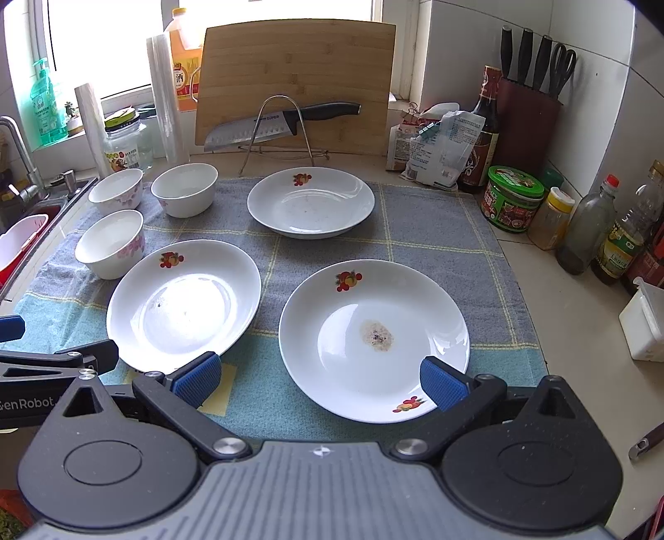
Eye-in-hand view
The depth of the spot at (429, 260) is 39 centimeters.
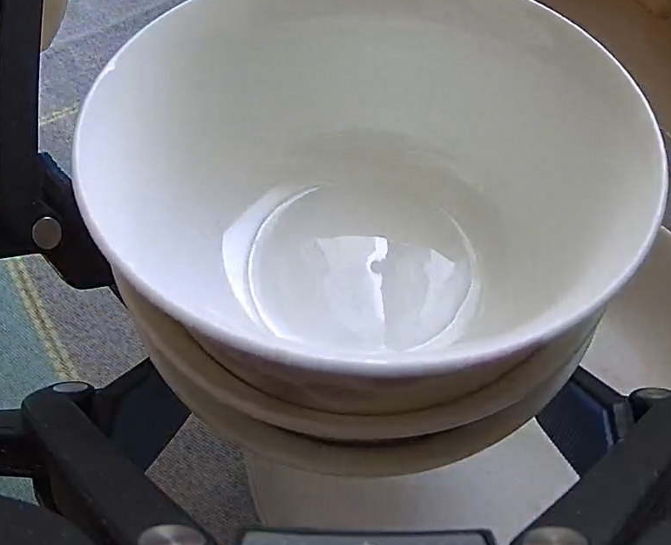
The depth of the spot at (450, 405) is 9 centimeters.
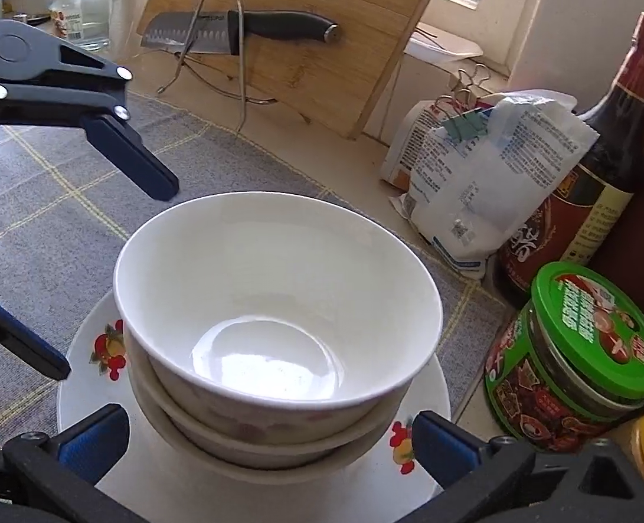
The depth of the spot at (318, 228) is 17 centimeters.
